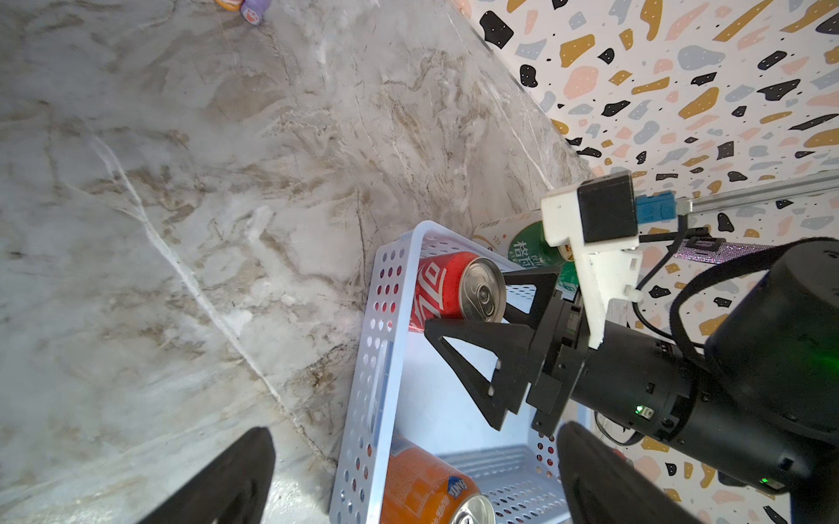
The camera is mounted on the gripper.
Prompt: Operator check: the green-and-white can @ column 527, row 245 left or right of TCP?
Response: right

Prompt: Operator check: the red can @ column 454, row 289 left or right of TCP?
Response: right

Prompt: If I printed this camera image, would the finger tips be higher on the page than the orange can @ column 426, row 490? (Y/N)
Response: Y.

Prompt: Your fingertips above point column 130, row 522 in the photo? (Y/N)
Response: Y.

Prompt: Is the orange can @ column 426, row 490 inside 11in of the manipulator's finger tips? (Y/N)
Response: Y.

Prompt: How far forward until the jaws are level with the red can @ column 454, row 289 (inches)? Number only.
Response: 5

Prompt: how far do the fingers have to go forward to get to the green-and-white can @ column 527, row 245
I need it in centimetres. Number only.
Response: 23

